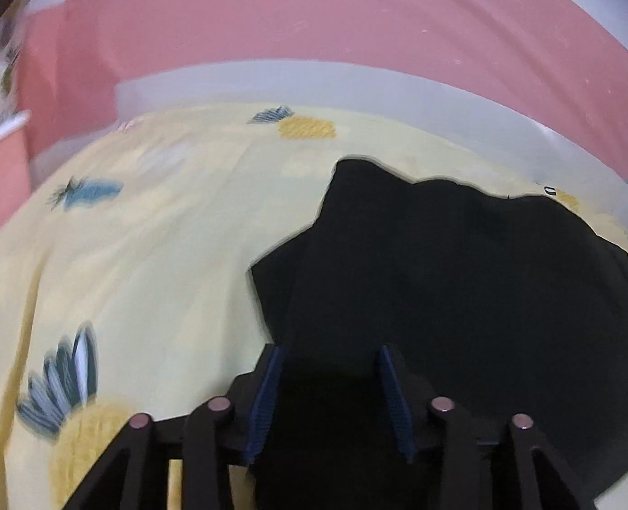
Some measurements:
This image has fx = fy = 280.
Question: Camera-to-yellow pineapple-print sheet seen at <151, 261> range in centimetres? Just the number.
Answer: 22.8

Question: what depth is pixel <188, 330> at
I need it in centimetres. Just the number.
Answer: 18.0

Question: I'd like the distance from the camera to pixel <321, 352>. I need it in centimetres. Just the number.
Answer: 12.8

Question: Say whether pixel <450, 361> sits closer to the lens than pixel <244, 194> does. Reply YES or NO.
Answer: YES

